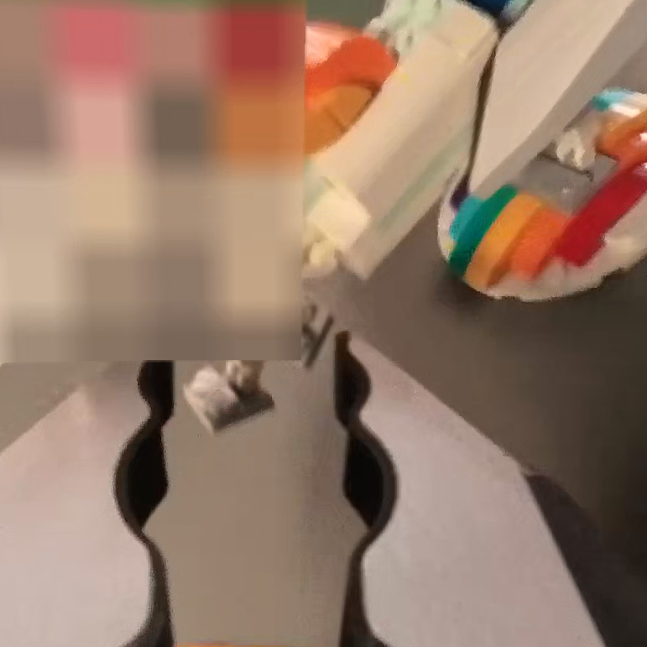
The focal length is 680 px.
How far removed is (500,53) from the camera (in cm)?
13.8

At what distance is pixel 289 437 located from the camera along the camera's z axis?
7.75 inches

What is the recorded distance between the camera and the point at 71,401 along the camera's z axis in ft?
0.344

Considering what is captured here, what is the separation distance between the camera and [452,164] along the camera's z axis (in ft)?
0.483

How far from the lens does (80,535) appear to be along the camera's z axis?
79mm
